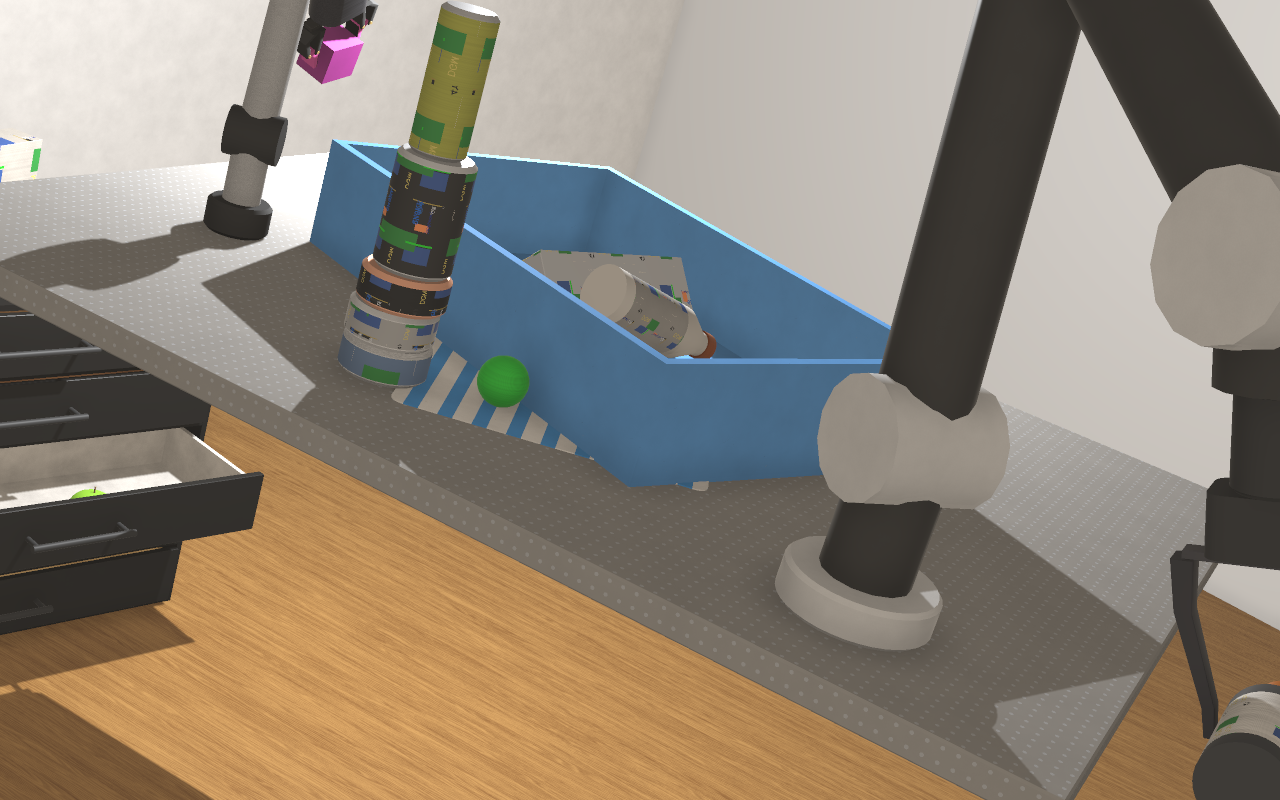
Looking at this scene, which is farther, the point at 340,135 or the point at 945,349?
the point at 340,135

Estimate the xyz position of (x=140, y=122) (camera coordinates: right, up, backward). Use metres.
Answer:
(-1.185, 0.658, -4.093)

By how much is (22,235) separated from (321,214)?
0.339 metres

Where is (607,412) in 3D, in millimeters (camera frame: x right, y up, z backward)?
(-29, -11, -1553)

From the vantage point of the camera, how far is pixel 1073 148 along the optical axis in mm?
4593

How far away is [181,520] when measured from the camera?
8.776 feet

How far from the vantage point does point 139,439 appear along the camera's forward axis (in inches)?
113.00

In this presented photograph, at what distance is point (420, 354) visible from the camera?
159.4 cm

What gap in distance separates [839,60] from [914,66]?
0.832 feet

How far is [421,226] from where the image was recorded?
5.043ft

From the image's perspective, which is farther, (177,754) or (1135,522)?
(177,754)

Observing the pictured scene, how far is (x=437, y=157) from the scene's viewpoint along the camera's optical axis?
152.6 centimetres

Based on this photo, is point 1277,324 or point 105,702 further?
point 105,702

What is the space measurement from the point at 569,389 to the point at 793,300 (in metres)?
0.408

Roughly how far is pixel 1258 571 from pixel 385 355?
3361 millimetres

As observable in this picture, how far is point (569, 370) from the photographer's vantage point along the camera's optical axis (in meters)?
1.592

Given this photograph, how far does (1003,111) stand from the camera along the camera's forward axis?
1.270 meters
